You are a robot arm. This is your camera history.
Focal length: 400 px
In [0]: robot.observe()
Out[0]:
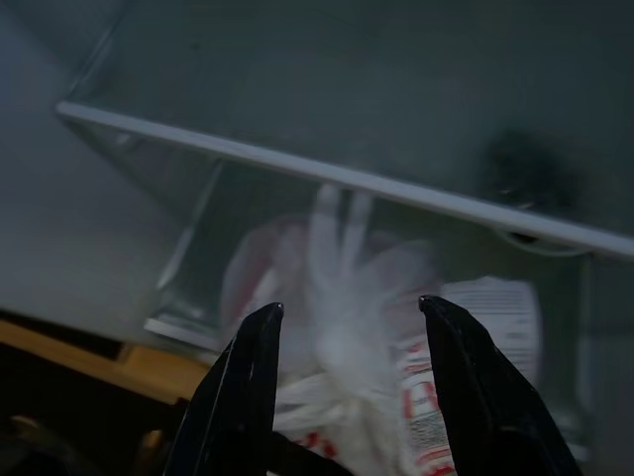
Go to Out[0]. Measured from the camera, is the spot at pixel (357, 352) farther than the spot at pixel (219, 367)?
Yes
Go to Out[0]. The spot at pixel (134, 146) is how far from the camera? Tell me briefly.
I'd estimate 0.312 m.
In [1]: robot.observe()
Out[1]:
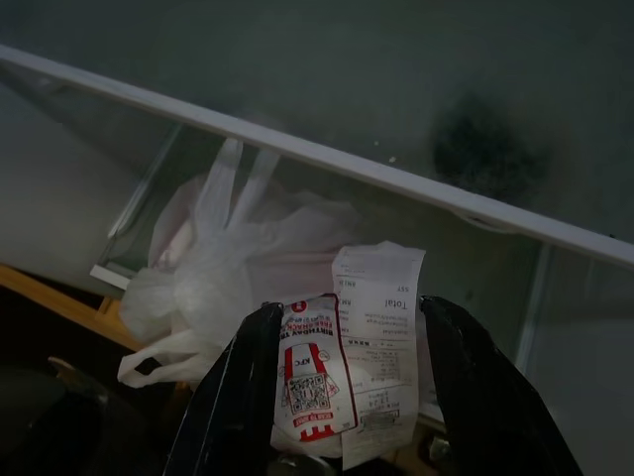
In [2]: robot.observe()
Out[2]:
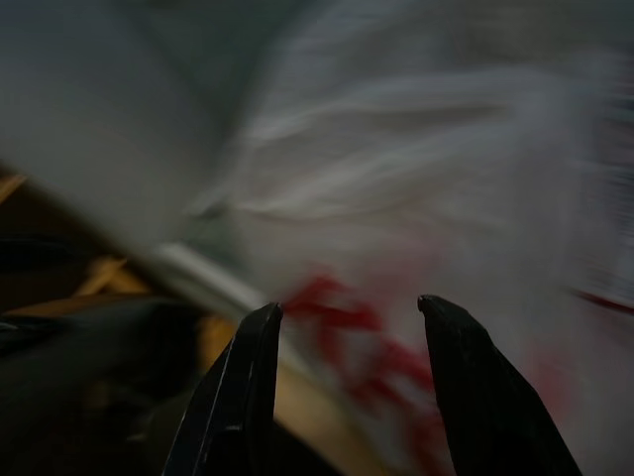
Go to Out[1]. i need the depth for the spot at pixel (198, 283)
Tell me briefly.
0.250 m or so.
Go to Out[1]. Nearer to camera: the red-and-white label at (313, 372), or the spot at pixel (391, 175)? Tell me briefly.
Pretty sure it's the spot at pixel (391, 175).
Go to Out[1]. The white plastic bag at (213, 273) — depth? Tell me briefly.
The white plastic bag at (213, 273) sits about 0.254 m away.
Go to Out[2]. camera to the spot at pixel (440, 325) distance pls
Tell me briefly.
0.097 m, roughly.
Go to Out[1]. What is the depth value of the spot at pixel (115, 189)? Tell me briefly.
The depth is 0.430 m.
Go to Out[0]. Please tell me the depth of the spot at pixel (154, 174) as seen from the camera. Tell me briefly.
Somewhere near 0.354 m.
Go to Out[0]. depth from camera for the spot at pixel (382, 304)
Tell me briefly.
0.278 m from the camera.
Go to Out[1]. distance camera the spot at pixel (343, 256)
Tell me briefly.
About 0.286 m.
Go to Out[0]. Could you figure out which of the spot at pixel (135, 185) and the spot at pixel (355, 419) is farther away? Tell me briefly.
The spot at pixel (135, 185) is the more distant one.
